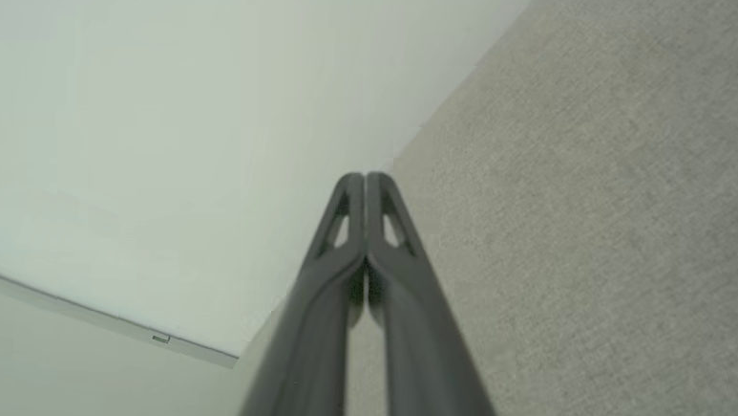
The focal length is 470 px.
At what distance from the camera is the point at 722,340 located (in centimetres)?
16.6

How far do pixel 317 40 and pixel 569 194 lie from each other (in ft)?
1.237

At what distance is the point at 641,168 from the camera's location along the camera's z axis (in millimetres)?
218

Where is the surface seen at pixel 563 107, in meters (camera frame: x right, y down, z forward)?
(0.121, -0.062, 0.286)

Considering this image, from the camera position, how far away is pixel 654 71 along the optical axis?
0.235 metres

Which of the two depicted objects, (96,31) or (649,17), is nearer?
(649,17)

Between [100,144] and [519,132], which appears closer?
[519,132]

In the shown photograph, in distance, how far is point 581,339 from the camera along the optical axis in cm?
21.2

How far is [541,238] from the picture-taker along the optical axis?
255mm

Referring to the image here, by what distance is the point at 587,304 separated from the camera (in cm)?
21.6

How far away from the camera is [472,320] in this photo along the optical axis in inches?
10.93

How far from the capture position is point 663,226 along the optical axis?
0.650ft

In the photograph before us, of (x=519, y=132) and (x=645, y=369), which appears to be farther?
(x=519, y=132)

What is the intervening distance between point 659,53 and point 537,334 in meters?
0.158

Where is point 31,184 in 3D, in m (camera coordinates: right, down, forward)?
(-0.501, -0.035, 0.670)

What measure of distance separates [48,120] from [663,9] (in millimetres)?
685

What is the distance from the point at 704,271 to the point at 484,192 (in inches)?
6.12

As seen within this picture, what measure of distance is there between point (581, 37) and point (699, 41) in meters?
0.092

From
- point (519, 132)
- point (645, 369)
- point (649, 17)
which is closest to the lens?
point (645, 369)

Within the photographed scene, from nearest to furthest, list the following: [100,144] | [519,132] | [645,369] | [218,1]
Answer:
[645,369], [519,132], [218,1], [100,144]

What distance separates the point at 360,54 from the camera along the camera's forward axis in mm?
544

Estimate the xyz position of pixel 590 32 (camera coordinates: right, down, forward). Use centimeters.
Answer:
(14.5, -11.4, 29.6)

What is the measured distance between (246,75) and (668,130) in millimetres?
470
